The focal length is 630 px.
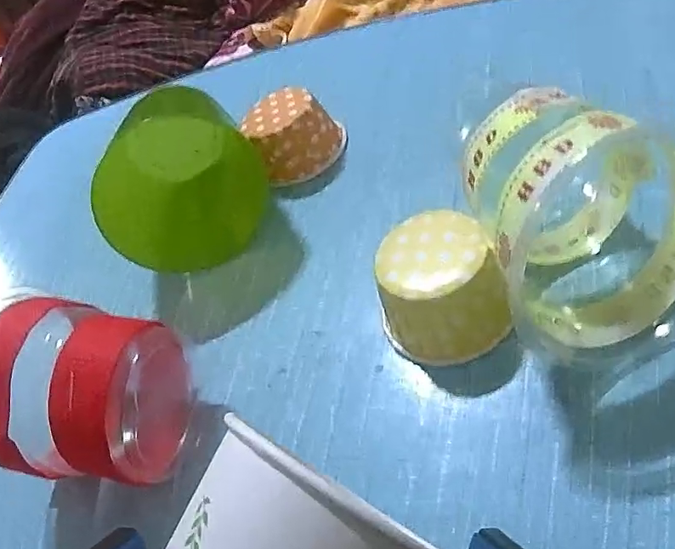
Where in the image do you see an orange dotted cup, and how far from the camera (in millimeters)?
[295,132], 289 millimeters

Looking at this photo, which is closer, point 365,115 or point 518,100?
point 518,100

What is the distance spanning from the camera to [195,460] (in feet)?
0.72

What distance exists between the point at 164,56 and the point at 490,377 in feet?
3.63

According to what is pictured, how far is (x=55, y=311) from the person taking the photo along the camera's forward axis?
8.25 inches

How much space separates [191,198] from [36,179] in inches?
10.70

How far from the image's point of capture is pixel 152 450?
0.21 m

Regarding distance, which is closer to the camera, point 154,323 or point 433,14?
point 154,323

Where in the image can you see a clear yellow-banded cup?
(595, 230)

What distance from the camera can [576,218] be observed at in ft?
0.70

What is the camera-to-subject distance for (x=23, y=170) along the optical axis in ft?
1.59

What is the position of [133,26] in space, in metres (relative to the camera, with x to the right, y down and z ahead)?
(-0.399, -0.517, 1.170)

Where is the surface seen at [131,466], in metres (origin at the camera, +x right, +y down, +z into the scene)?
(-0.069, 0.063, 0.196)

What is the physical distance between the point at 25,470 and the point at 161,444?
5.4cm

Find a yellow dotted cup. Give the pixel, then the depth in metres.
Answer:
(442, 285), 0.192 metres

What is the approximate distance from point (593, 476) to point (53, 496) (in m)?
0.21

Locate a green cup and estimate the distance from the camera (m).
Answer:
(180,187), 0.251 m

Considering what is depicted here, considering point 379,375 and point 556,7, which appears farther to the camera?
point 556,7

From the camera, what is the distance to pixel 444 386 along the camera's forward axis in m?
0.20

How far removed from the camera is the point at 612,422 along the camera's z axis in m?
0.17

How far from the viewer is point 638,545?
0.476 ft
